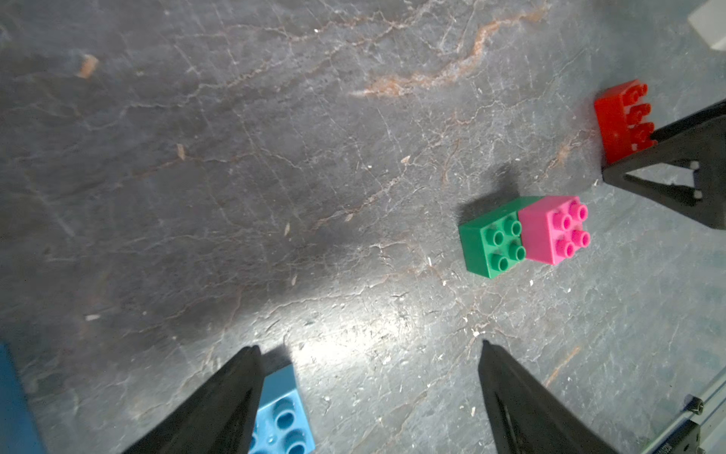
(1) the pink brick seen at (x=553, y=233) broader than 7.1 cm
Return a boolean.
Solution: false
